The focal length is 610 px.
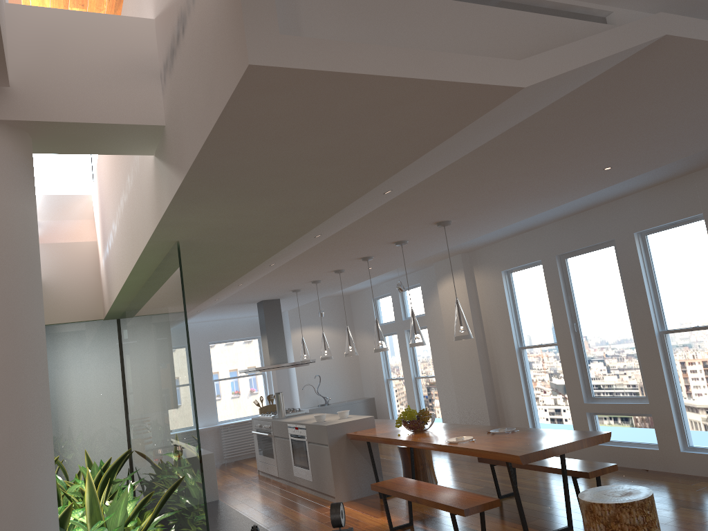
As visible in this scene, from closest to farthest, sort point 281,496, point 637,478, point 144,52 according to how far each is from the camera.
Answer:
point 144,52
point 637,478
point 281,496

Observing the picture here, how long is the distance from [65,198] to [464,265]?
5.04 m

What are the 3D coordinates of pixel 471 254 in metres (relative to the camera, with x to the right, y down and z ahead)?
(1.62, -0.16, 8.45)

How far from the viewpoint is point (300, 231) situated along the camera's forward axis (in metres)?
3.46

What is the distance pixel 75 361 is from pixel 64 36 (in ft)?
14.8

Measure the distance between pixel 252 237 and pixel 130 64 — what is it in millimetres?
1195

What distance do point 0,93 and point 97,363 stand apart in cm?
449

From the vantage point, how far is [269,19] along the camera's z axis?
1.55m

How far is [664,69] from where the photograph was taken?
258 cm

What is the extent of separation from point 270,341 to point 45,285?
3492 millimetres

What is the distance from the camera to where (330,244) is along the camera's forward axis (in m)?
5.40

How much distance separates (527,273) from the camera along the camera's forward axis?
7657 mm

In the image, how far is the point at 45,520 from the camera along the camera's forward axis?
2.15 meters

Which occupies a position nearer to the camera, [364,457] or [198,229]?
[198,229]

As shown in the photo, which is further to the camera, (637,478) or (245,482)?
(245,482)

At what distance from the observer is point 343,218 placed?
380 centimetres

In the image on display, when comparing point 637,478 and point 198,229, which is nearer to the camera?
point 198,229

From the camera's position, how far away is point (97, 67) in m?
2.46

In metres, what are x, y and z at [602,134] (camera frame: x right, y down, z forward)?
(1.36, -0.72, 3.35)

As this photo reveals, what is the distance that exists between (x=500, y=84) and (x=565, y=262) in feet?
18.2

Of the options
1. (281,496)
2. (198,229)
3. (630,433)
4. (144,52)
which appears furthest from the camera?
(281,496)

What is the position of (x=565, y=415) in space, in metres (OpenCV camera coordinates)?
(2.48, 1.76, 7.18)

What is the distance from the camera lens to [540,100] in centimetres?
245
